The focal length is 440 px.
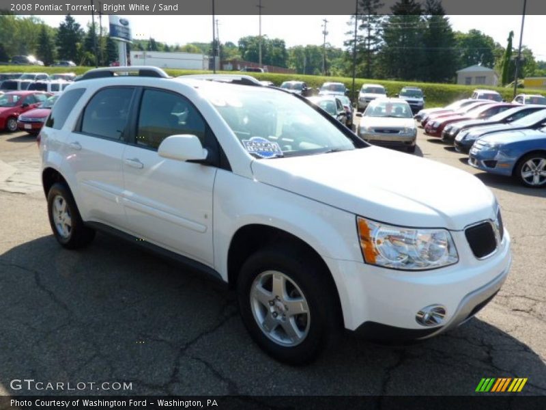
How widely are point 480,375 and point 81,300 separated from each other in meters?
3.13

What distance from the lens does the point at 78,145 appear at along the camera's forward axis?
4359 millimetres

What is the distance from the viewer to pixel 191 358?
3.00 m

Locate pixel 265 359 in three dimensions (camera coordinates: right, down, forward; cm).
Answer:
(-5, 105, 299)

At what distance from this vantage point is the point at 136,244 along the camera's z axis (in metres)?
3.91

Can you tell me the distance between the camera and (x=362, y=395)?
2658mm

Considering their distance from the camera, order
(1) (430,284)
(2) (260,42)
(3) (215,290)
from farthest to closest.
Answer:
(2) (260,42)
(3) (215,290)
(1) (430,284)

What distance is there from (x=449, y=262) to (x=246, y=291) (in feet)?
4.30

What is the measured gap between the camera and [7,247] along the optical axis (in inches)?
198

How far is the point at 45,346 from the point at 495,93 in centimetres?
2953

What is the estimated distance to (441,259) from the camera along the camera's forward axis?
2.46m

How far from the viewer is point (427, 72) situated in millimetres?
65000

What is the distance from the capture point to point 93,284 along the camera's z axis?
4.07 metres

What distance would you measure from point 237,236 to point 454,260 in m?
1.39

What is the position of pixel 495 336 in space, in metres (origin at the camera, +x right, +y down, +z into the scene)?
(1.68, 0.99, 3.33)

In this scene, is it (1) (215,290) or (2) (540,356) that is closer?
(2) (540,356)

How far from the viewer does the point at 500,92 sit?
127 ft

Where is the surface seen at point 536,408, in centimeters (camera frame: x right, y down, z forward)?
(152, 118, 255)

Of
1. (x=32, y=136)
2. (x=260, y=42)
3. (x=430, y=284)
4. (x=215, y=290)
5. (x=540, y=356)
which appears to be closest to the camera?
(x=430, y=284)

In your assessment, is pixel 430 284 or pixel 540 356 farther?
pixel 540 356

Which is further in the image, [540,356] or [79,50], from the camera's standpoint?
[79,50]

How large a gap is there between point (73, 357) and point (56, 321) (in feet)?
1.91

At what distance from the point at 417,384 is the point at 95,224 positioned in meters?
3.22
